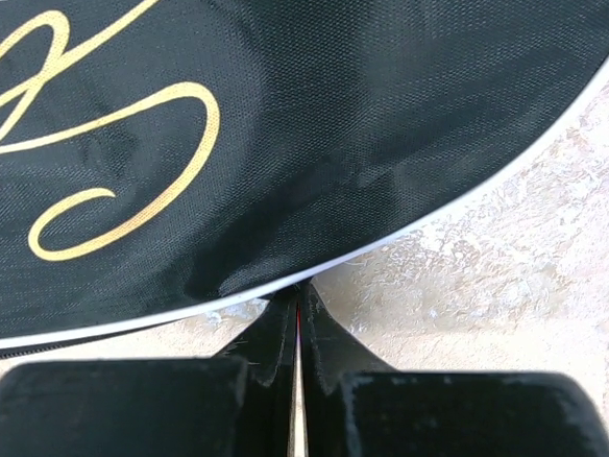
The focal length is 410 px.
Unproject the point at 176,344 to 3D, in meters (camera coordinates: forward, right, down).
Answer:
(0.162, -0.051, 0.046)

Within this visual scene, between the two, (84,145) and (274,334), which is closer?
(274,334)

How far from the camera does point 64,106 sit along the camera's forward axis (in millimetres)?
123

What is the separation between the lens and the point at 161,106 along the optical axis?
121 mm

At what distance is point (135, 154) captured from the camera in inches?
5.01

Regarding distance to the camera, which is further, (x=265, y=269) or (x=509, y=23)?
(x=265, y=269)

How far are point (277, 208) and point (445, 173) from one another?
52 mm

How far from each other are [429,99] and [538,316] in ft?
0.296

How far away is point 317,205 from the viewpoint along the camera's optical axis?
131 millimetres

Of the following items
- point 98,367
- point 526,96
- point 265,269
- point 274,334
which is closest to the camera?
point 98,367

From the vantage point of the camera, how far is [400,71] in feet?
0.376

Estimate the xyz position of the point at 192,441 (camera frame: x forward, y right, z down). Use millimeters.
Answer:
(29, -8, 16)

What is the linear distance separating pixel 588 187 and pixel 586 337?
0.060 metres

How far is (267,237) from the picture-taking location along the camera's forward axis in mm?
134

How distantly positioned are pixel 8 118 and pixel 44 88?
0.016 m

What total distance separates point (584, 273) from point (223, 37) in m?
0.139

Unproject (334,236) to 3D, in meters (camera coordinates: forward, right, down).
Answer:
(0.131, 0.009, 0.003)

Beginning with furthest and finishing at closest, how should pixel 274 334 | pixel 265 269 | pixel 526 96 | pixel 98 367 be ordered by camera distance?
pixel 265 269, pixel 526 96, pixel 274 334, pixel 98 367

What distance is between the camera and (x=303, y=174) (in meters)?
0.126

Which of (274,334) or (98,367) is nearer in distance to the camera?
(98,367)

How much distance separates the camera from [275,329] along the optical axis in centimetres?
9.7

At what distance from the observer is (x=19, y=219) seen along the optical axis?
0.138 m
